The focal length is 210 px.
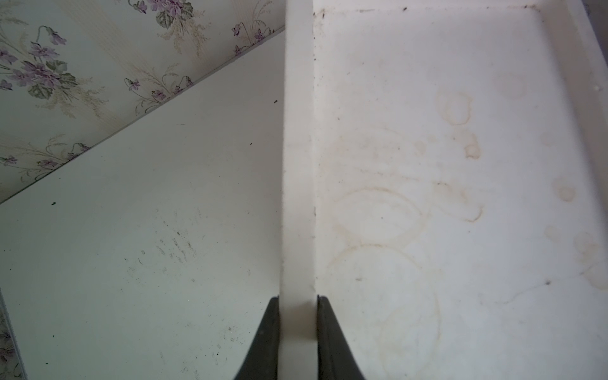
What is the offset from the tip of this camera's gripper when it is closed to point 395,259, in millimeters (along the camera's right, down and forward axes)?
(49, -15, 16)

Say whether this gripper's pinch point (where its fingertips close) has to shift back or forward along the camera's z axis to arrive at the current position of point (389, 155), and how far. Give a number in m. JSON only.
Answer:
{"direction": "forward", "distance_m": 0.027}

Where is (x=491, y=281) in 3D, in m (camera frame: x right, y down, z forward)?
(0.098, 0.045, 0.109)

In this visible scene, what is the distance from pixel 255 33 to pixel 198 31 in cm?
11.9

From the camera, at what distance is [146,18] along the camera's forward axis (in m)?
0.33

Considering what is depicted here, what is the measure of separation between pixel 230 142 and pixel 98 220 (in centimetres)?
26.0

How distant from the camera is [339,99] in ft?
0.42

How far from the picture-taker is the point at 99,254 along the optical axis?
36.2 cm

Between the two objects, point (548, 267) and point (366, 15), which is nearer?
point (548, 267)

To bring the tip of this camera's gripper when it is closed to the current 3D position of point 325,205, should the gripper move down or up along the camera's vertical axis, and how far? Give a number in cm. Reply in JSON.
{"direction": "up", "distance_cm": 4.1}

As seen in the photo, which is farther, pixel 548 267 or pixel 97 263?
pixel 97 263

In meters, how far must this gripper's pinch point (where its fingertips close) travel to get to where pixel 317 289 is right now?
0.02

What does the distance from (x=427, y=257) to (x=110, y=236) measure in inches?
18.60

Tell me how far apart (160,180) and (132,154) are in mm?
78

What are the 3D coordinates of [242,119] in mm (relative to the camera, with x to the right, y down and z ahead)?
(-112, -122, 409)

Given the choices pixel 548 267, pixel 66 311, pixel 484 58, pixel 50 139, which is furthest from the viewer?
pixel 50 139

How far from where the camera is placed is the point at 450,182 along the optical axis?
0.12 m

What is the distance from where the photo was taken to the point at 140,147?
402 millimetres

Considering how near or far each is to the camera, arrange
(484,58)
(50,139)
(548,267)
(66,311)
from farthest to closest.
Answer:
(50,139) → (66,311) → (484,58) → (548,267)

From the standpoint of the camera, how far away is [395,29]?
13.7 centimetres

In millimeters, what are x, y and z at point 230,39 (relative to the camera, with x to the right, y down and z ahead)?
(-142, -279, 429)

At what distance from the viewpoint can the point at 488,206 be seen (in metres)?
0.12

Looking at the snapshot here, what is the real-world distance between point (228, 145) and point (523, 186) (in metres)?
0.39

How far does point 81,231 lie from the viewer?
0.37m

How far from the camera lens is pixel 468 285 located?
0.356ft

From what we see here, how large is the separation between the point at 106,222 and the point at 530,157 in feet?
1.77

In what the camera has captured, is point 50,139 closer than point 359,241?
No
